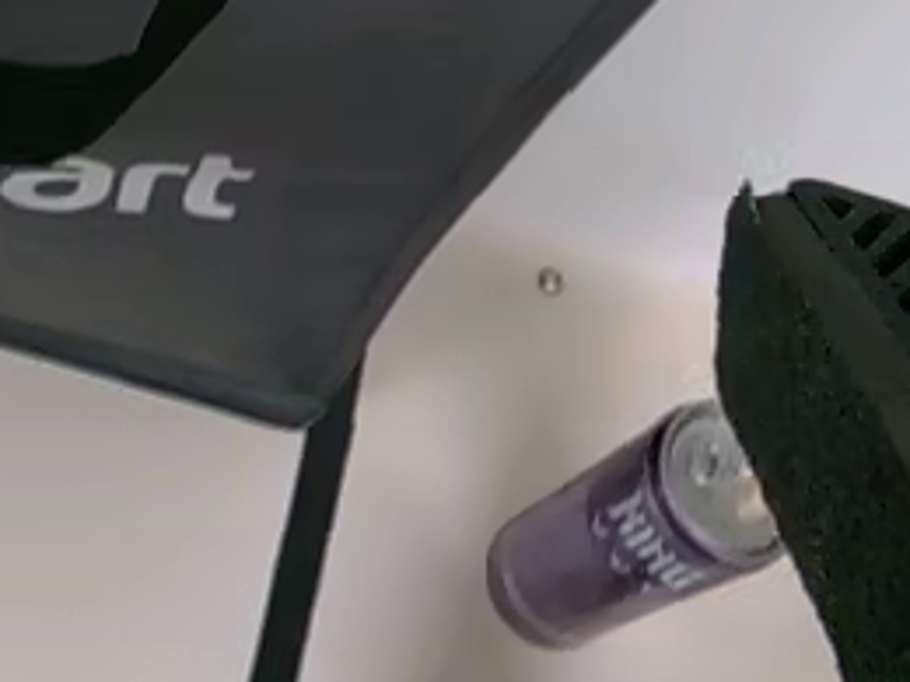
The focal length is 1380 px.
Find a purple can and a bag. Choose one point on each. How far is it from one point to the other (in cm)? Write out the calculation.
Purple can: pixel (663, 522), depth ≈ 44.5 cm
Bag: pixel (110, 8), depth ≈ 29.6 cm
Gap in the image plane ≈ 21.6 cm
Depth gap = 44.5 - 29.6 = 14.9 cm
Total distance = √(gap in the image plane² + depth gap²) = √(21.6² + 14.9²) = 26.2 cm
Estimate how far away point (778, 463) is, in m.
0.102
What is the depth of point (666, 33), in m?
0.520
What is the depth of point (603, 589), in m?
0.493
